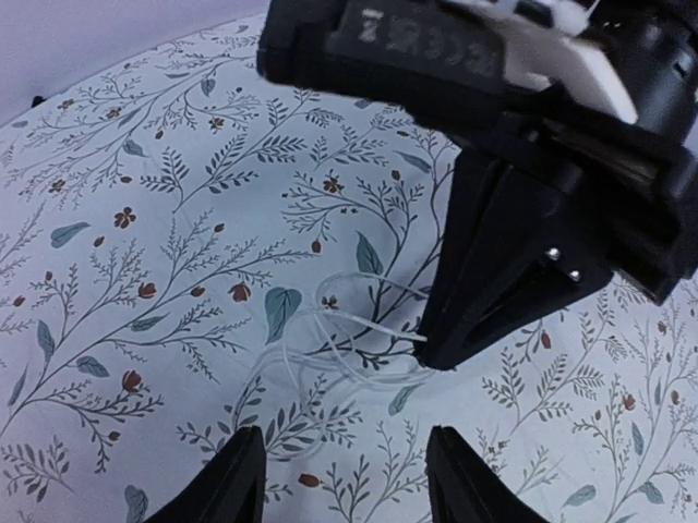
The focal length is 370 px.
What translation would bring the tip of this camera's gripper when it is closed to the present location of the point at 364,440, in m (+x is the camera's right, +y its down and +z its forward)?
(0.009, 0.037, 0.070)

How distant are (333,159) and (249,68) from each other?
153 mm

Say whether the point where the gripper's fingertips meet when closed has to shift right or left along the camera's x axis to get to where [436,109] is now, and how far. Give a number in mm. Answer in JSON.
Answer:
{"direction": "right", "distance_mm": 18}

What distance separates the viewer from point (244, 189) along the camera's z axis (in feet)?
0.78

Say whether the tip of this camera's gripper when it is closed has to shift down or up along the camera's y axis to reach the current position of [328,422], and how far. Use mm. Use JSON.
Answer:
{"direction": "down", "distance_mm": 28}

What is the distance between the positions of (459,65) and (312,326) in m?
0.15

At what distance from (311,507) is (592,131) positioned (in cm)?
18.2

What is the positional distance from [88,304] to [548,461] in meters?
0.28

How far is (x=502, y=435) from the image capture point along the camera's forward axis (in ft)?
0.56

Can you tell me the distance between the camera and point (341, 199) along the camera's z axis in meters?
0.24

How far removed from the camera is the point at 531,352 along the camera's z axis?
0.647ft

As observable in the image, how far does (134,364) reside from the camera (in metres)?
0.17

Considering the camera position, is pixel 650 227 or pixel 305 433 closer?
pixel 650 227

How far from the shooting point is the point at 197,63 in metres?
0.32

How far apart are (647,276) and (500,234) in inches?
2.20

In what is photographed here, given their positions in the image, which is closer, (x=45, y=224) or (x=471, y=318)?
(x=471, y=318)

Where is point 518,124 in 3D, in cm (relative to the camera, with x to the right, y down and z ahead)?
(5.4, -4.1, 10.3)

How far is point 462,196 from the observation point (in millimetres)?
120

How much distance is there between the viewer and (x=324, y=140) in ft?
0.89

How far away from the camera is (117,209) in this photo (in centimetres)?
21.8

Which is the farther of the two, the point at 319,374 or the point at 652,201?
the point at 319,374

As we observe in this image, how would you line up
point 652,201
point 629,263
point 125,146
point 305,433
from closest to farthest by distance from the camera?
1. point 652,201
2. point 629,263
3. point 305,433
4. point 125,146

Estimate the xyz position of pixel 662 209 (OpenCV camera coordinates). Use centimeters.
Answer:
(8.1, -1.2, 7.1)

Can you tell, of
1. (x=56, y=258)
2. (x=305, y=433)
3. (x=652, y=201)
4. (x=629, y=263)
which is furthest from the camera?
(x=56, y=258)

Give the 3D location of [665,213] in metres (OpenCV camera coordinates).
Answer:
(0.082, -0.011, 0.070)

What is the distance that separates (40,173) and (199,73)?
17.4 cm

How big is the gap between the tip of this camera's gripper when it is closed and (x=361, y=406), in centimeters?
8.2
